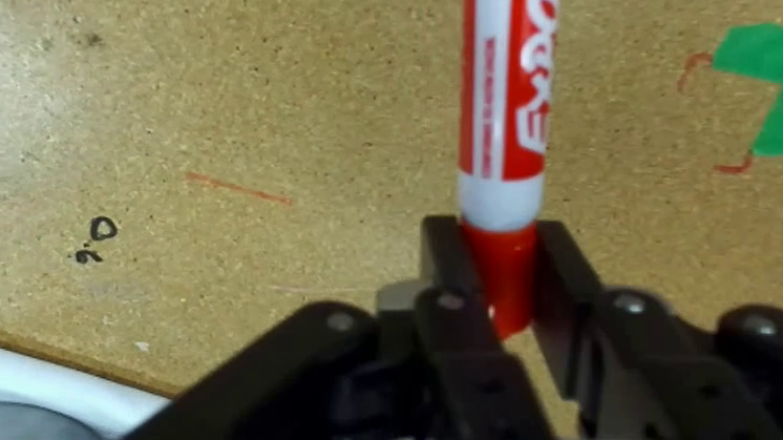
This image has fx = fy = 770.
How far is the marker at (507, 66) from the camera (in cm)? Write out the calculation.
True size ≈ 1.7 cm
Endpoints: (462, 63), (552, 69)
Size in the image = sqrt((552 - 462)^2 + (69 - 63)^2) = 90 px
Depth = focal length * true size / size in the image = 770 * 1.7 / 90 = 14.5 cm
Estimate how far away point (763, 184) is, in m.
0.40
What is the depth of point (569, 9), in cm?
34.5
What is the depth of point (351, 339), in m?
0.12
